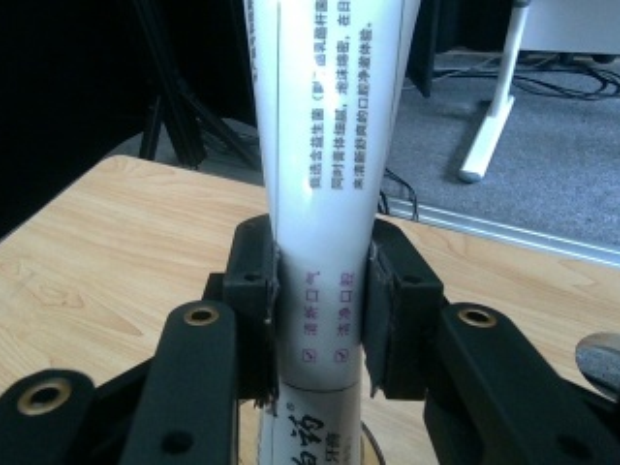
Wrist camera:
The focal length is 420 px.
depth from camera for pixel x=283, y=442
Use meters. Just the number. 0.10
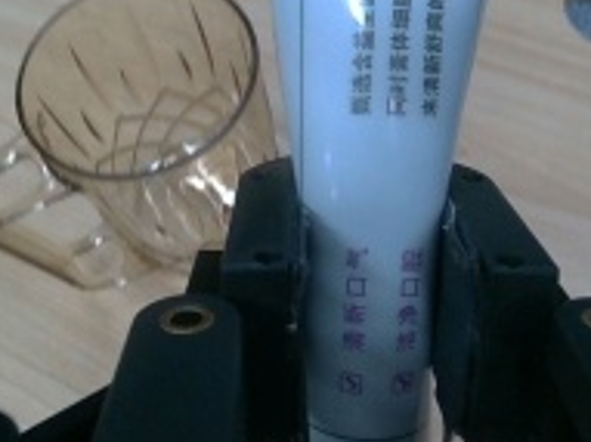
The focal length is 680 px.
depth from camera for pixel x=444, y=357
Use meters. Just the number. 0.09
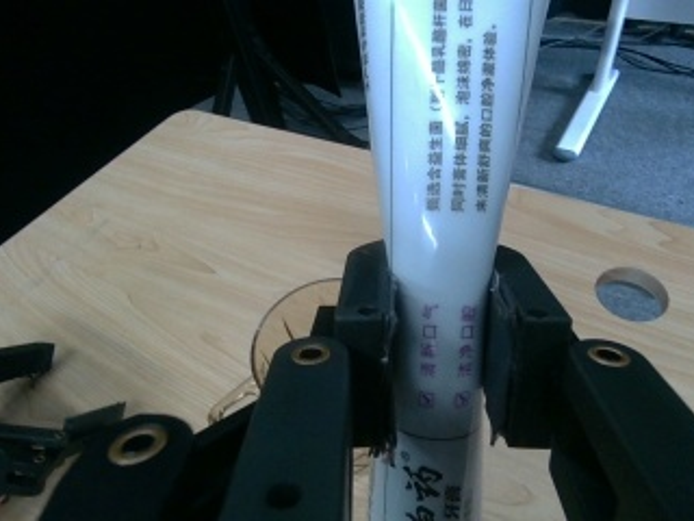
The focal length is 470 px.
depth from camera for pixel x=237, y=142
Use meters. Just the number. 0.55
